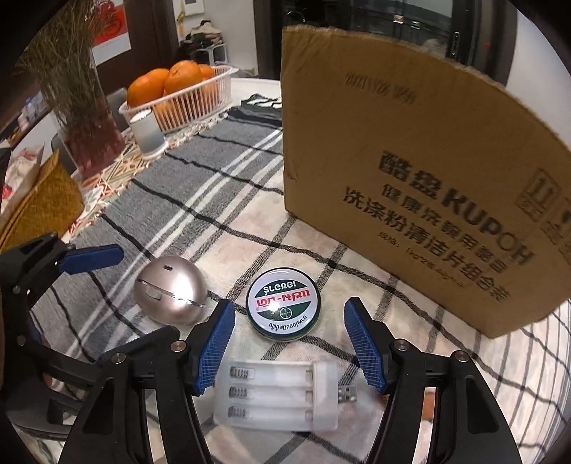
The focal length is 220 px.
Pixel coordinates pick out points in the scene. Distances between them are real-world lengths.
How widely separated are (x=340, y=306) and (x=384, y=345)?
0.074m

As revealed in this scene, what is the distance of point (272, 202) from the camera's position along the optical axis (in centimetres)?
20.9

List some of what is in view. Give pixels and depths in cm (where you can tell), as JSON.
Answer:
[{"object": "white USB battery holder", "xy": [281, 399], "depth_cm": 11.2}, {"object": "round green-and-white tin", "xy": [284, 306], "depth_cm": 13.4}, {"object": "woven yellow mat", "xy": [39, 203]}, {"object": "cardboard box", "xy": [410, 171], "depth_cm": 9.2}]

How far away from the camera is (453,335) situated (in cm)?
12.9

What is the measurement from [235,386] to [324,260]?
113 mm

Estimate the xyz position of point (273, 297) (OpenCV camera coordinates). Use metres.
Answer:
(-0.009, 0.033, 0.138)

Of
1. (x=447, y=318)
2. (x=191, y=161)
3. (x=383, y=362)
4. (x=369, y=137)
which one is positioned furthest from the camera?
(x=191, y=161)

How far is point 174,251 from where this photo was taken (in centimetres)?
17.9

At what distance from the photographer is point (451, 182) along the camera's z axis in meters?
0.079

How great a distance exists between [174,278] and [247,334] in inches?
2.52

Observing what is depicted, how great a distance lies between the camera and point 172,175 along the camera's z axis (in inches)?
9.52

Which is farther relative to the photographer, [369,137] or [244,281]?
[244,281]

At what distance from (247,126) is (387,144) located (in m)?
0.277

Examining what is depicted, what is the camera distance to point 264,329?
0.127m

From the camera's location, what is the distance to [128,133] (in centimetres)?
36.7

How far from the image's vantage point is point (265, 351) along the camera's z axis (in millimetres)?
135

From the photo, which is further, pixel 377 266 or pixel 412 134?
pixel 377 266

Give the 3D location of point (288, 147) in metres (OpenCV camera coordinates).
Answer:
(0.000, -0.064, 0.134)
